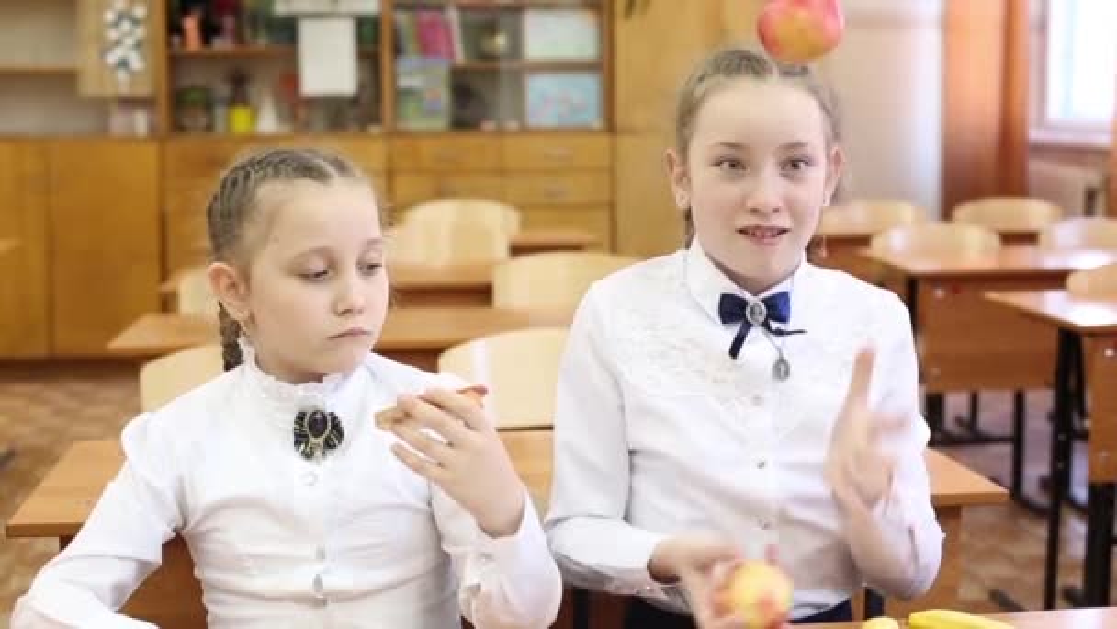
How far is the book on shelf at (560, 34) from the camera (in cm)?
728.9
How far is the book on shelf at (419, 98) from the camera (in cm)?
718.8
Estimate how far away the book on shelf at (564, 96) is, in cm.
727.7
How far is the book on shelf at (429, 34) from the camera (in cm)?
719.5
